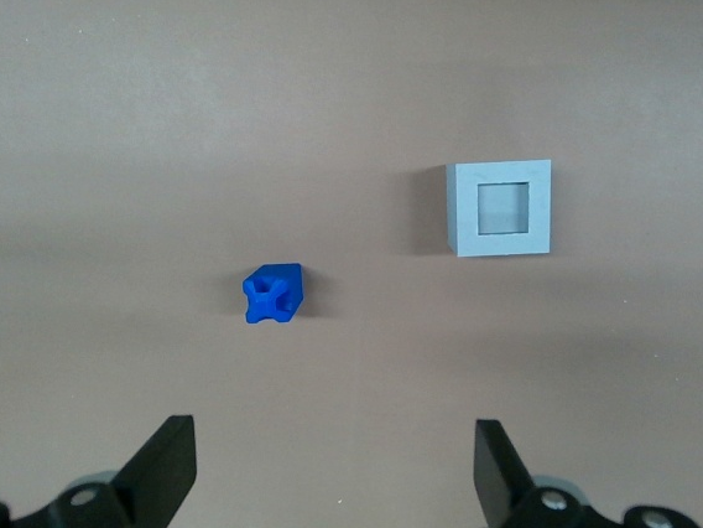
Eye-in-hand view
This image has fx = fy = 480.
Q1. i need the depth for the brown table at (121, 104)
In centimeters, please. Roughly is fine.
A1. 54cm

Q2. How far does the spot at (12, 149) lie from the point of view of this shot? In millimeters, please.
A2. 553mm

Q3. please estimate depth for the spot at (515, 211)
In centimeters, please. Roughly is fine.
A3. 47cm

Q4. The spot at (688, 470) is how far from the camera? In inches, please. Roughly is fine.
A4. 23in

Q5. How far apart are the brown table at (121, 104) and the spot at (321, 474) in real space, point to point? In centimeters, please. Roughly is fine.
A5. 50cm

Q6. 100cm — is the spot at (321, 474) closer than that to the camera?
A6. yes

